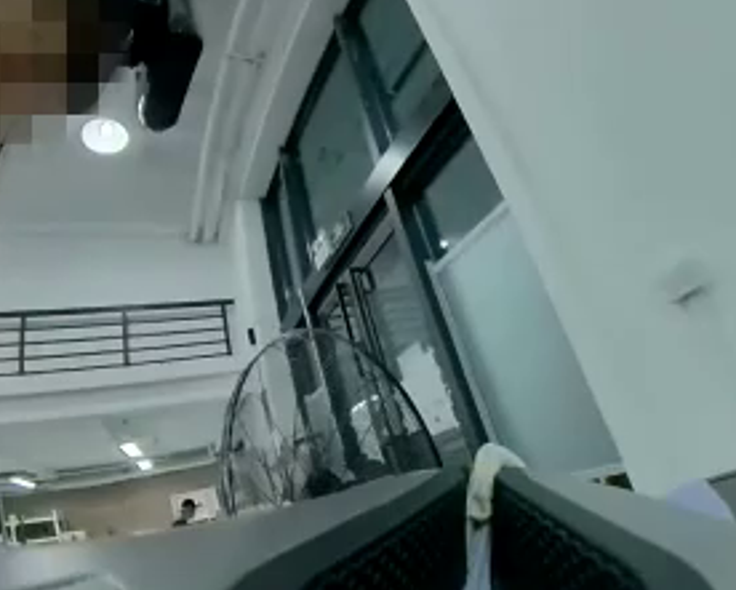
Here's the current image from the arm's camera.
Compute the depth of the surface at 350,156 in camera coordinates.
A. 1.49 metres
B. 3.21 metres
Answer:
B.
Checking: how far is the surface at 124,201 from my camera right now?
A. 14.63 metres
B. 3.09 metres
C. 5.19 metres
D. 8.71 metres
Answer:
C.
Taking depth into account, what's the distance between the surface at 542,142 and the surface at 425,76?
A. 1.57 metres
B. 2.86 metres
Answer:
A.
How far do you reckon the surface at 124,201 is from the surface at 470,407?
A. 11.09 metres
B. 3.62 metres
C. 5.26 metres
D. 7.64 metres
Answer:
C.
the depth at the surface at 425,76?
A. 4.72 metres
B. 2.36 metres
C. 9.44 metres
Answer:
B.
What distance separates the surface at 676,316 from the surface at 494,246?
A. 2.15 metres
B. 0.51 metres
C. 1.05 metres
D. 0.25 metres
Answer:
C.
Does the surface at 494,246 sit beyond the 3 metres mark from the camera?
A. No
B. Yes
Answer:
A.
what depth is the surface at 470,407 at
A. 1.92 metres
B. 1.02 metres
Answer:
A.
